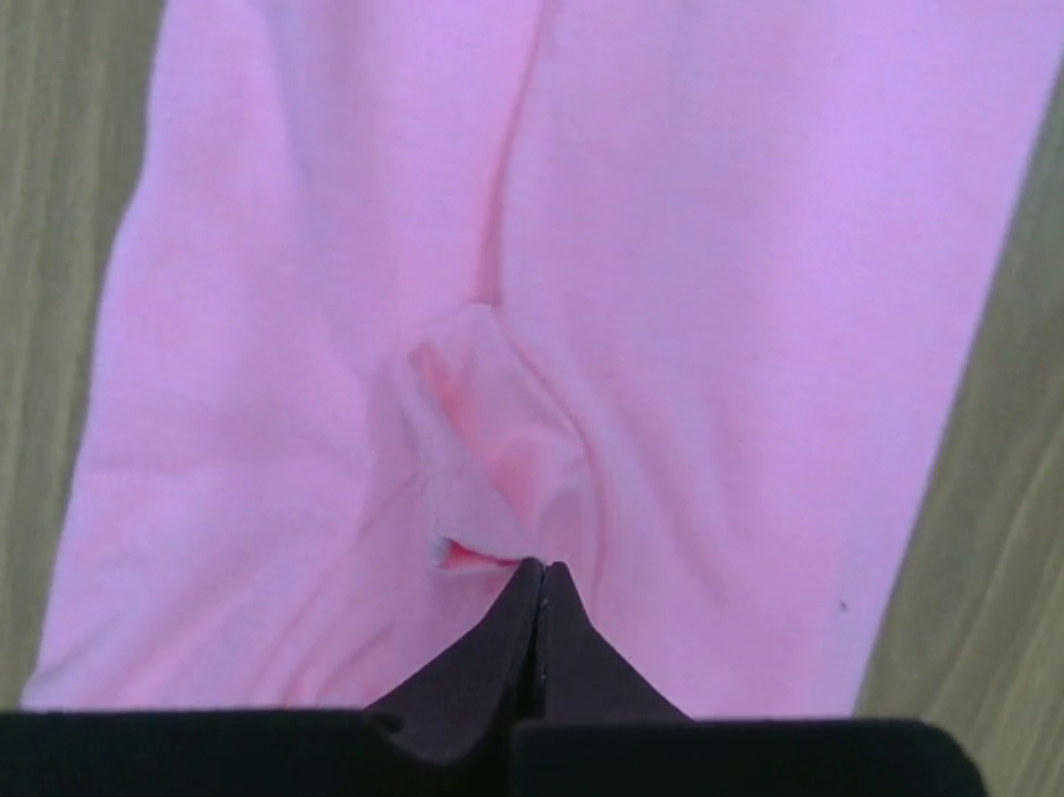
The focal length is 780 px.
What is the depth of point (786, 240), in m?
0.186
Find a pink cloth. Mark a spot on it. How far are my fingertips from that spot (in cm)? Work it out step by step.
Where the fingertips would meet: at (544, 570), depth ≈ 14.9 cm
Pink cloth: at (594, 285), depth ≈ 18.4 cm
Ahead = object depth − fingertip depth = 18.4 − 14.9 = 3.5 cm
Right of the fingertips ≈ 1.0 cm
Down from the fingertips ≈ -6.4 cm
Straight-line distance = √(ahead² + right² + down²) = √(3.5² + 1.0² + (-6.4)²) = 7.4 cm
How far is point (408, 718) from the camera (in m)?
0.075
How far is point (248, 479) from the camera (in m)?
0.193
